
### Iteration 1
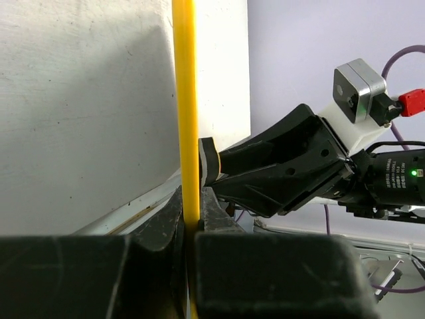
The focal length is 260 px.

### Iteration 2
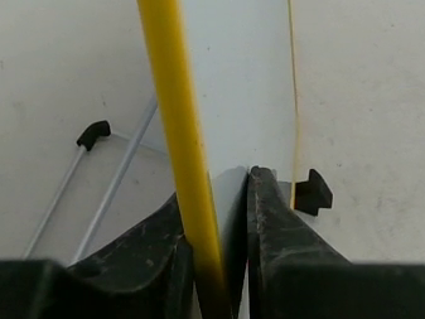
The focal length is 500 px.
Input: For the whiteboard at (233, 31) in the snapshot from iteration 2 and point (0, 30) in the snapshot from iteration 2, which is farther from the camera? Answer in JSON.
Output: {"estimate": "point (0, 30) in the snapshot from iteration 2"}
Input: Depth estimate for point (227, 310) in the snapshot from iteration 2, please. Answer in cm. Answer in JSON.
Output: {"estimate_cm": 10.8}
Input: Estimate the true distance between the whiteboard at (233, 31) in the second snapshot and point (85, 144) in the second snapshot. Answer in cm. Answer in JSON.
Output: {"estimate_cm": 23.6}
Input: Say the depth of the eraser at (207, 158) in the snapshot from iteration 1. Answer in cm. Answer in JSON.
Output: {"estimate_cm": 23.8}
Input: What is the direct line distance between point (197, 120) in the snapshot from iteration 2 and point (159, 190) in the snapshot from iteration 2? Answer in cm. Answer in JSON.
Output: {"estimate_cm": 25.9}
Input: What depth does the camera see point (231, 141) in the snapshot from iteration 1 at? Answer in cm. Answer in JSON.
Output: {"estimate_cm": 62.9}
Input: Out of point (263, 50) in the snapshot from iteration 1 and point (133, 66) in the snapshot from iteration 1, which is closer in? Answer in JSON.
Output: {"estimate": "point (133, 66) in the snapshot from iteration 1"}
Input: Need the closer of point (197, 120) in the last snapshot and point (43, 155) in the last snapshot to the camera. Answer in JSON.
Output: {"estimate": "point (197, 120) in the last snapshot"}
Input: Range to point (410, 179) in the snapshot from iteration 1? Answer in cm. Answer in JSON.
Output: {"estimate_cm": 24.2}
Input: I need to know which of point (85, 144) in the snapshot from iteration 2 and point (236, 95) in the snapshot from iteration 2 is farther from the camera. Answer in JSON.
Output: {"estimate": "point (85, 144) in the snapshot from iteration 2"}
